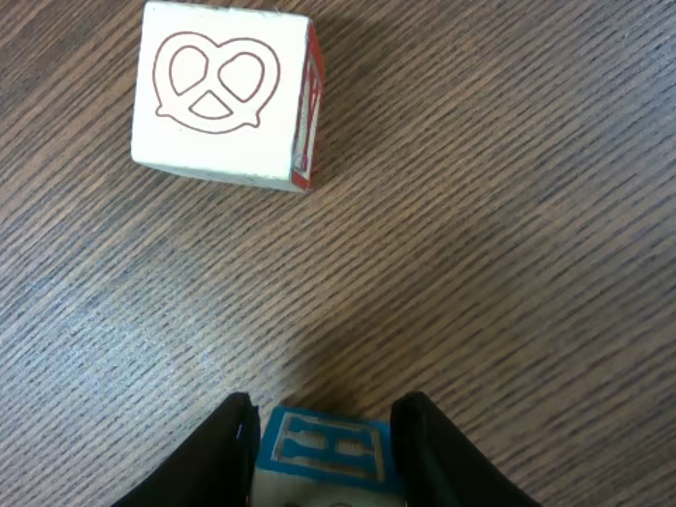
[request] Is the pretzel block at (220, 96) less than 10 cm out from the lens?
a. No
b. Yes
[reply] b.
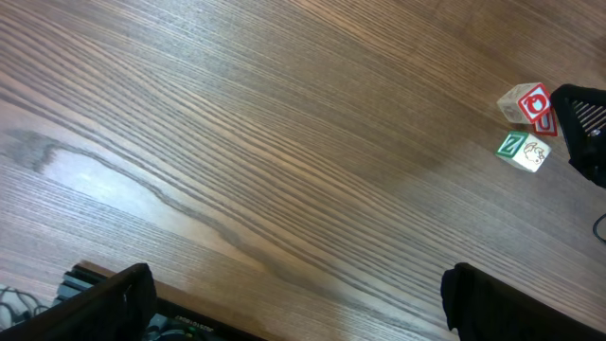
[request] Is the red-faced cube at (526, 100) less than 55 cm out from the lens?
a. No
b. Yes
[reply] b.
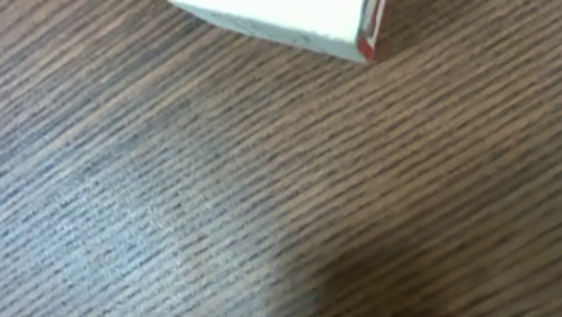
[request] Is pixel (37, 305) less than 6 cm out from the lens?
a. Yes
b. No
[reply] b.
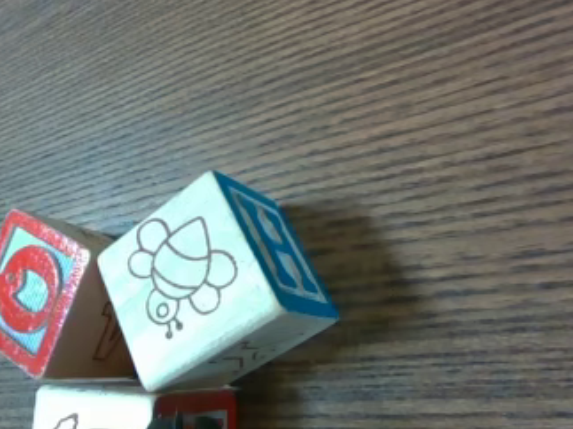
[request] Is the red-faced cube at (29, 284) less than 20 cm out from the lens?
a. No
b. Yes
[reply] b.
